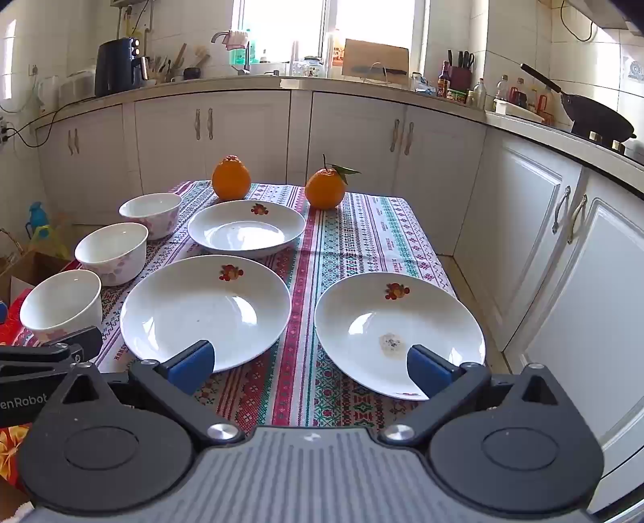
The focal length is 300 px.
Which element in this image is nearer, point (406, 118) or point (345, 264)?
point (345, 264)

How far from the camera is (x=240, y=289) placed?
35.3cm

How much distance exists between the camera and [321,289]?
1.256ft

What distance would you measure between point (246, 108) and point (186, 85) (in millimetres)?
293

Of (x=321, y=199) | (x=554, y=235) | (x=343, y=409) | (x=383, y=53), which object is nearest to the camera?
(x=343, y=409)

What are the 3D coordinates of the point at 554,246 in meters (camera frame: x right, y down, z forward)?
(0.683, -0.083, 0.636)

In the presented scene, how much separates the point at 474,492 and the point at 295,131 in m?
1.27

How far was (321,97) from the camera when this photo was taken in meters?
1.05

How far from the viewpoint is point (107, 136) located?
44.90 inches

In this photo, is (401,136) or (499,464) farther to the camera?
(401,136)

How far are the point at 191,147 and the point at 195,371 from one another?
4.392ft

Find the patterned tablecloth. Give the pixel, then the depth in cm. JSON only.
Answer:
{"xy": [354, 241], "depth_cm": 50.0}

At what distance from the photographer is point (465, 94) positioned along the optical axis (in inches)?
46.69

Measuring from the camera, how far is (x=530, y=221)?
0.76 m

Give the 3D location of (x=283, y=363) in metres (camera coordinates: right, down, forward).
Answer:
(-0.027, 0.083, 0.279)

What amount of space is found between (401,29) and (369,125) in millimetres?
870

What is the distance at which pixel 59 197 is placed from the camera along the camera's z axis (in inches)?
52.61

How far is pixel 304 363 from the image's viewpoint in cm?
28.2
